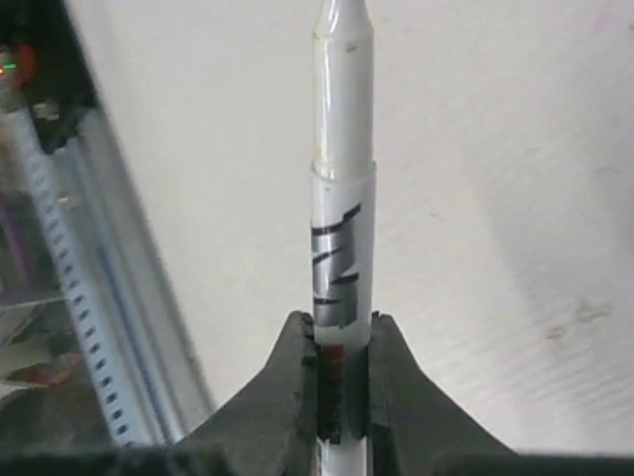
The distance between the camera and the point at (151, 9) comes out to 0.342m.
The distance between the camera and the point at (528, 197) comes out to 0.207m.
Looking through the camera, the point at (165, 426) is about 0.382m away.
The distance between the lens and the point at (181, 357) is 0.365m.
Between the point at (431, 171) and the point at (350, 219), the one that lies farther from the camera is the point at (431, 171).
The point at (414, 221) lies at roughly 0.240m from the camera.
